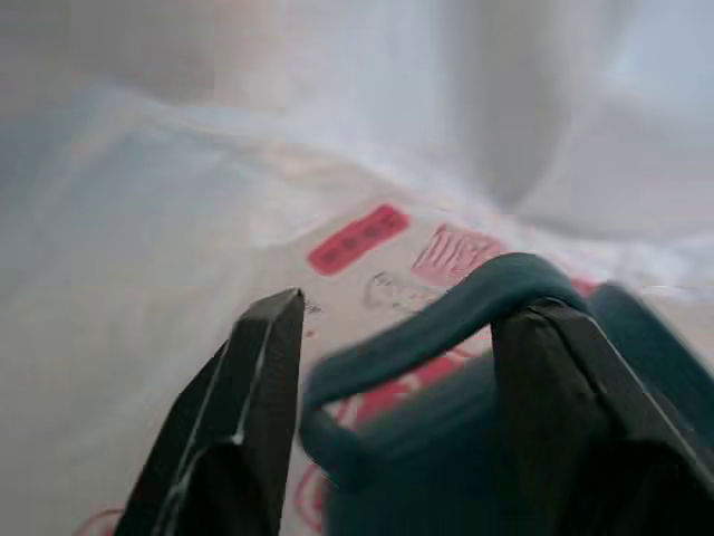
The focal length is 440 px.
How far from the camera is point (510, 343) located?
8.1 cm

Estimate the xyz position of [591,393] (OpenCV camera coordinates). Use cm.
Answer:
(3.4, 1.8, 6.1)

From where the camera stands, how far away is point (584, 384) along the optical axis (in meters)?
0.063

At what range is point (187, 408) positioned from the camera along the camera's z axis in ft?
0.212

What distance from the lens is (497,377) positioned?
3.56 inches

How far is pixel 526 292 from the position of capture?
3.27 inches

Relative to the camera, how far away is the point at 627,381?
0.061 m

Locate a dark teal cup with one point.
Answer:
[470,447]

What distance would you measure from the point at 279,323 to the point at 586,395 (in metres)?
0.050

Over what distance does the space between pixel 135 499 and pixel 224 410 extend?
16 millimetres

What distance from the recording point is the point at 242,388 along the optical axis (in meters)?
0.064

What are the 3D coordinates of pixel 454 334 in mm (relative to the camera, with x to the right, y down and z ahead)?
(22, 14, 91)

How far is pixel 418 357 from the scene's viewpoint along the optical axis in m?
0.094
